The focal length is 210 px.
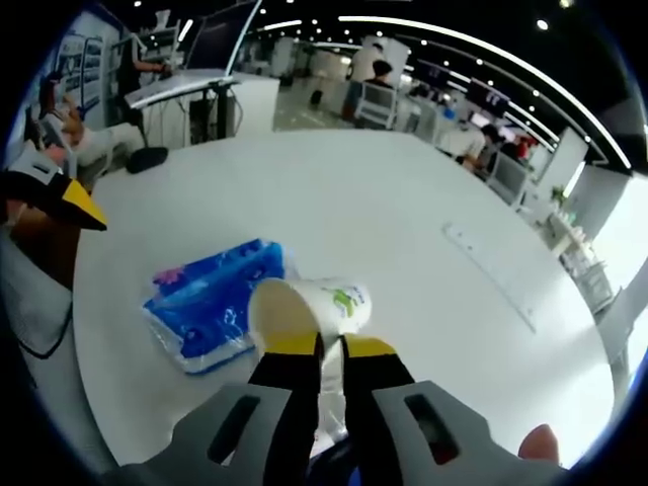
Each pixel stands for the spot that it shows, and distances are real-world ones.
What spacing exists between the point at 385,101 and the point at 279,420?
269.9 centimetres

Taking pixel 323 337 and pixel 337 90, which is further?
pixel 337 90

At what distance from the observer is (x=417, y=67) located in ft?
7.63

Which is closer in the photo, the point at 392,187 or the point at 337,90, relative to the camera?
the point at 392,187

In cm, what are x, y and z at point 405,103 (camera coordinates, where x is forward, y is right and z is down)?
(258.8, 114.1, -200.0)

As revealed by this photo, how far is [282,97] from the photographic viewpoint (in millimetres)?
3683

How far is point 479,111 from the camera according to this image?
1.99 m

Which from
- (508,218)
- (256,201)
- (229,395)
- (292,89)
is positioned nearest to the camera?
(229,395)

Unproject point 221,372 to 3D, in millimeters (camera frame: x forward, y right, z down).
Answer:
(138, -89, 111)

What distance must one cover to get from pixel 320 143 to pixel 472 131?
7.127ft

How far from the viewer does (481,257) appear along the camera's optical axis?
33.8 cm

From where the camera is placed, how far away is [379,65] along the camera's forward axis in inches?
75.00

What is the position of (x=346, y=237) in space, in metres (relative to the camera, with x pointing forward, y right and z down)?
(0.288, 0.025, -0.002)

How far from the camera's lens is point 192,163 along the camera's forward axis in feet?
1.10

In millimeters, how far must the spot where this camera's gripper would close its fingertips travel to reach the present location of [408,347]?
114

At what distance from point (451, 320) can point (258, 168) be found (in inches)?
15.31

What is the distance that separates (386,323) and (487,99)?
10.479 feet

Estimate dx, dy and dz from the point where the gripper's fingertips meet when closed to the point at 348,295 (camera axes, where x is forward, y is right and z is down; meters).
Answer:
(0.011, 0.002, -0.018)

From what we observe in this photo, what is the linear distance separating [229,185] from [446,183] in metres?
0.56

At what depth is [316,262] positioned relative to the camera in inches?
9.69

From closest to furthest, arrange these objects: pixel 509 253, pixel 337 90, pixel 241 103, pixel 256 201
pixel 256 201, pixel 509 253, pixel 241 103, pixel 337 90

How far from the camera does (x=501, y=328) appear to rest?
0.749 ft

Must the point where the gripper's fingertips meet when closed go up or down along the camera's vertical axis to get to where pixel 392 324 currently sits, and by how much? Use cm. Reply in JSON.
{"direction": "down", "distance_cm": 3.6}

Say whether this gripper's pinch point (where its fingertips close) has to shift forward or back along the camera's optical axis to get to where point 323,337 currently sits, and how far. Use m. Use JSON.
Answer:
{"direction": "back", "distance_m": 0.024}

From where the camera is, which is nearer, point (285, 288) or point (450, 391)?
point (285, 288)

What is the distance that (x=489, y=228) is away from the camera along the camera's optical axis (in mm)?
440

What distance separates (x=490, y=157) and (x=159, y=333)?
2.61 meters
